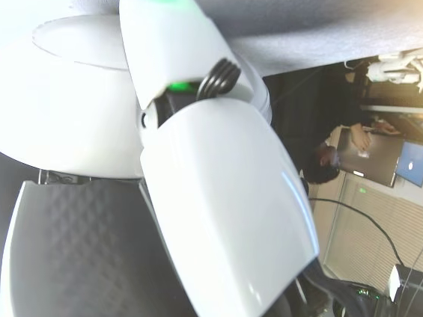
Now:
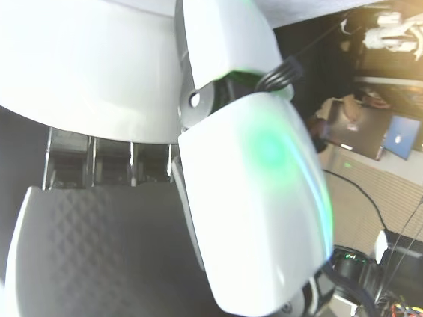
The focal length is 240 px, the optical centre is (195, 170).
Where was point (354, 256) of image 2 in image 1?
[367, 292]
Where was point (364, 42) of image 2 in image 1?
[367, 75]
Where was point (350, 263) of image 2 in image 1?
[363, 299]
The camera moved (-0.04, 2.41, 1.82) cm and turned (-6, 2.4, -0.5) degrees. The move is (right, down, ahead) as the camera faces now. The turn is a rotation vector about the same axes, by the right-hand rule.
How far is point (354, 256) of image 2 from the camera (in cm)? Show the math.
Match in image 1: (367, 292)
Lens distortion: too large to triangulate
Estimated depth ~ 42.7 cm
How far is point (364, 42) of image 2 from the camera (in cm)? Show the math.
Match in image 1: (367, 75)
Lens distortion: too large to triangulate
Estimated depth ~ 79.7 cm
